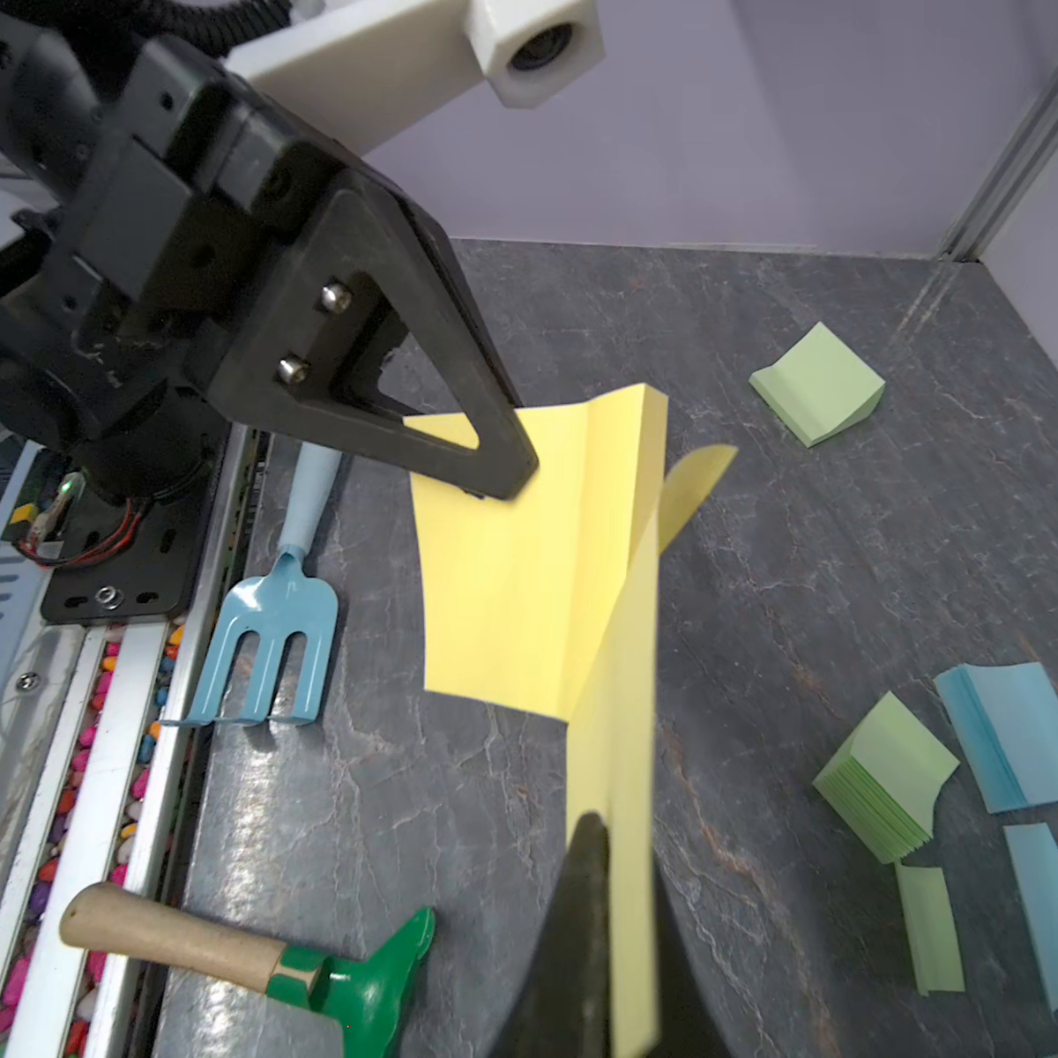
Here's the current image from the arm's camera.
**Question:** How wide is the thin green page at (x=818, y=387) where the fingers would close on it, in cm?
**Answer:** about 7.8 cm

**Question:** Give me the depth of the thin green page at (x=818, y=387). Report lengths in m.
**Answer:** about 0.491 m

